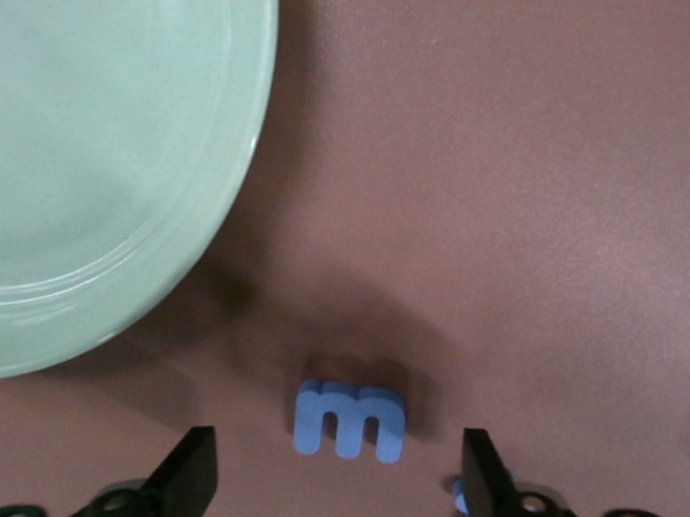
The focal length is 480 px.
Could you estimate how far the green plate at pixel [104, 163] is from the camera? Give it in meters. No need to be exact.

0.14

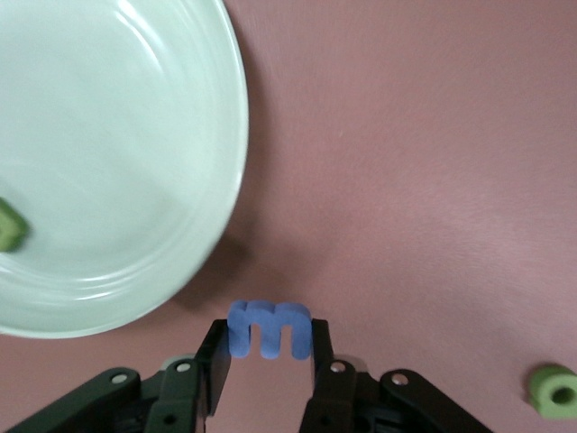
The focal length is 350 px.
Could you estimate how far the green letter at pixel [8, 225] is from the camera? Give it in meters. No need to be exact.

0.17

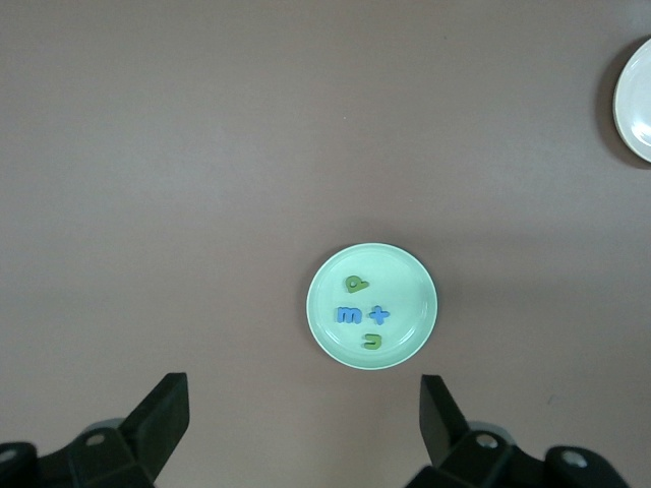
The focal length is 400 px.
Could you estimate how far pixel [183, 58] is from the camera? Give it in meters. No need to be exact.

0.58

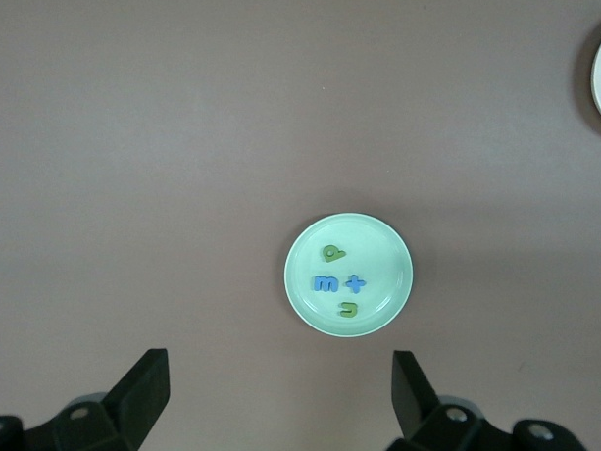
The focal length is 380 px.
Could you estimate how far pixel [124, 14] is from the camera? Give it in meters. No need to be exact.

0.56

